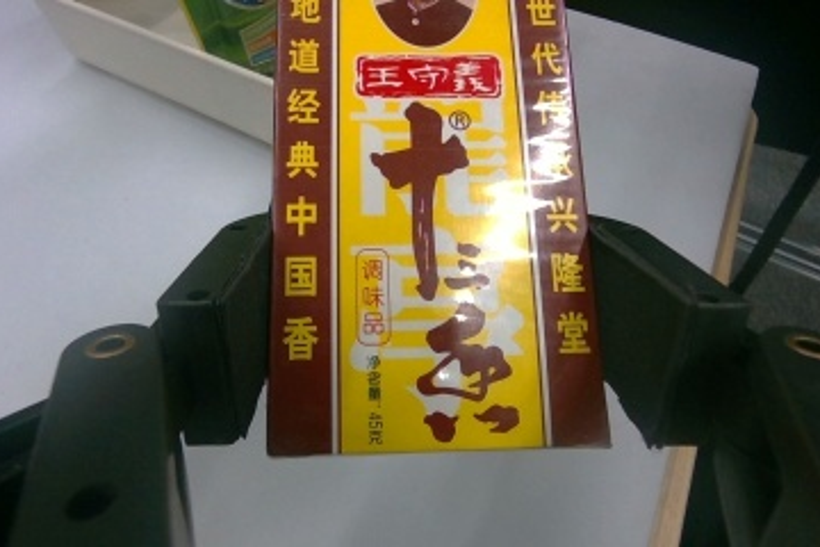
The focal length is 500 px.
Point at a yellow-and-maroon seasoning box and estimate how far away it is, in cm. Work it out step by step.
Position in the image: (433, 356)
Edges: (274, 227), (586, 227)
Size in the image = 586 - 274 = 312 px
Actual size ≈ 5.4 cm
Distance = focal length × actual size / size in the image = 500 × 5.4 / 312 = 8.7 cm
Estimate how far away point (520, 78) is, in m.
0.09
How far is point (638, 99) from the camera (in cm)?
29.3
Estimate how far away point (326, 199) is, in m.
0.09
